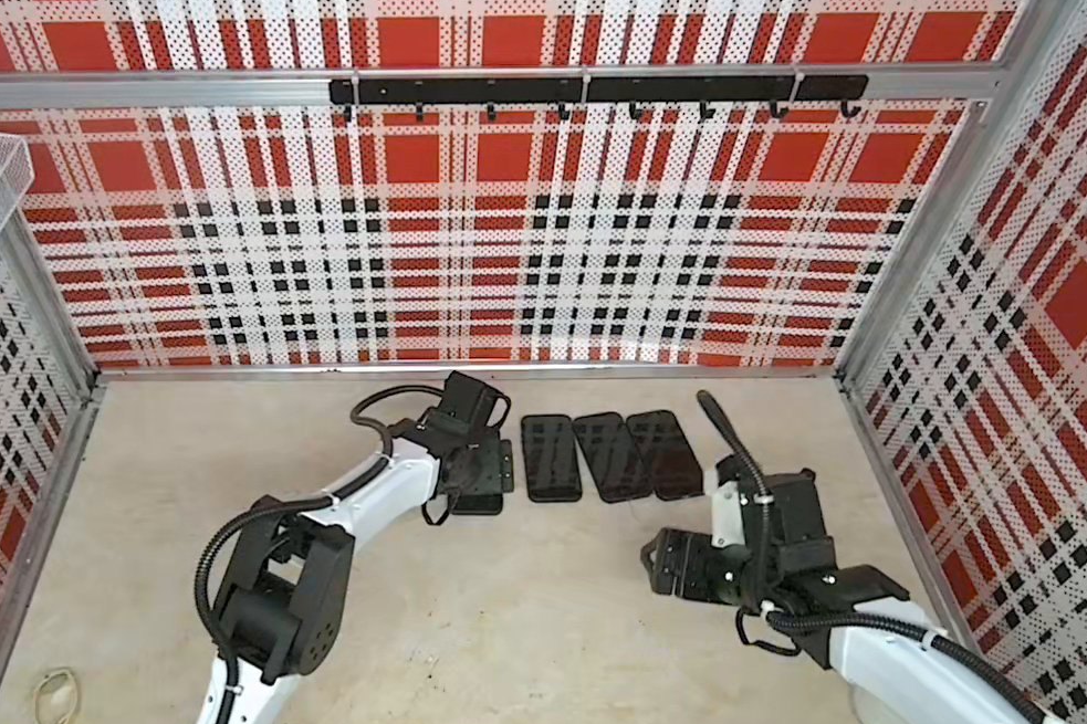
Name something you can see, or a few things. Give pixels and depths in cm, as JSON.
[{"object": "black phone case", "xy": [550, 440], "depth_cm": 113.1}, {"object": "black phone case", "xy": [609, 447], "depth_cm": 112.1}, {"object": "white-edged phone", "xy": [665, 449], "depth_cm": 115.7}]
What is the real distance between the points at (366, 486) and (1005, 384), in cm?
76.9
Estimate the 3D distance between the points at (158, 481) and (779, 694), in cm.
83.2
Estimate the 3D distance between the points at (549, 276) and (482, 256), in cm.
10.8
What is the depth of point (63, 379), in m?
1.23
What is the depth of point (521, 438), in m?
1.15
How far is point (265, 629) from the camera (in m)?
0.65
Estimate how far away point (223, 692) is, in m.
0.65
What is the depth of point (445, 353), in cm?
127.6
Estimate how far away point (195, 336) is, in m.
1.24
